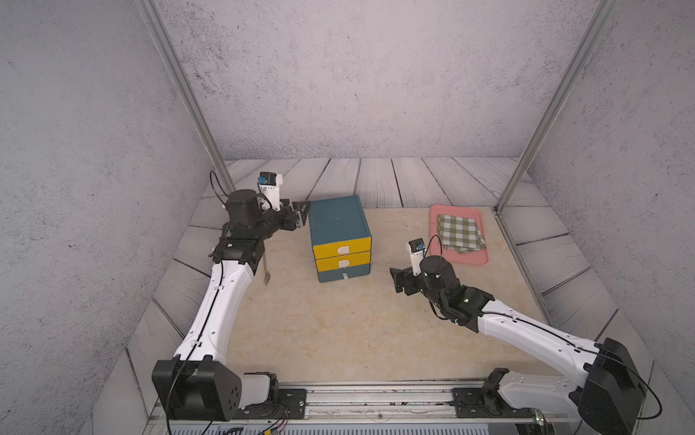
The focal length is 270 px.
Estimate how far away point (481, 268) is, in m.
1.037
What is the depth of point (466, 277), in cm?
101.6
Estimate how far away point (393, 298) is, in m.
0.956
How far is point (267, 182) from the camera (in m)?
0.634
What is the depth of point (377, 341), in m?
0.862
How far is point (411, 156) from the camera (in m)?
1.079
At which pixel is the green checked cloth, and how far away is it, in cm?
(458, 233), 112.7 cm
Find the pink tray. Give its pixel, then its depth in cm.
(456, 231), 113.9 cm
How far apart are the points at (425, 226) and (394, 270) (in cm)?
50.2
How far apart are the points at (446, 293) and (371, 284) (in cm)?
43.2
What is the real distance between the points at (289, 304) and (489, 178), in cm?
95.1
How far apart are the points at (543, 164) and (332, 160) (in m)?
0.780
